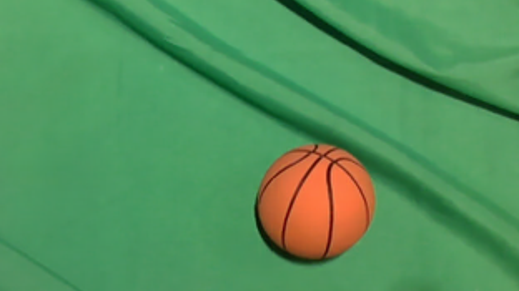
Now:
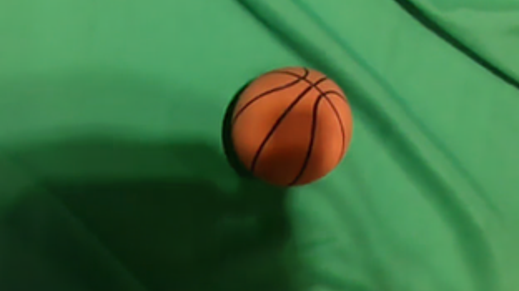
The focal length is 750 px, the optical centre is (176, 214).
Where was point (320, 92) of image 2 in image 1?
[330, 160]
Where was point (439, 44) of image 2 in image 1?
[448, 101]
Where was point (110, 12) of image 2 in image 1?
[132, 133]
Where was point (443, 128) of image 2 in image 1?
[474, 179]
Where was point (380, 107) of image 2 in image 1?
[404, 170]
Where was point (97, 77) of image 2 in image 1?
[129, 192]
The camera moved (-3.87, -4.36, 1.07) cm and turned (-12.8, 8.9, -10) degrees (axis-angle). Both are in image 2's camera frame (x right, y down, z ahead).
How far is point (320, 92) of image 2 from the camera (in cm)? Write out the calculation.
Match in image 1: (330, 160)
Lens distortion: small
Corrected for the turn = (330, 160) rotated by (12.8, -8.9, 10) degrees = (237, 8)
Disparity in y = 8 - 92 = -84 px
Pixels from centre = 8 - 214 = -206 px
Depth = (focal length * move down - pixels from centre * move ahead) / disparity = (750 * (-4.36) - (-206) * 1.07) / (-84) = (-3270 - (-220.42)) / (-84) = -3049.58 / (-84) = 36.3 cm
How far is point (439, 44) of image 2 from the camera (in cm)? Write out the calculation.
Match in image 1: (448, 101)
Lens distortion: small
Corrected for the turn = (448, 101) rotated by (12.8, -8.9, 10) degrees = (363, -29)
Disparity in x = 363 - 439 = -76 px
Pixels from centre = 363 - 176 = 187 px
Depth = (focal length * move right - pixels from centre * move ahead) / disparity = (750 * (-3.87) - 187 * 1.07) / (-76) = (-2902.5 - 200.09) / (-76) = -3102.59 / (-76) = 40.8 cm
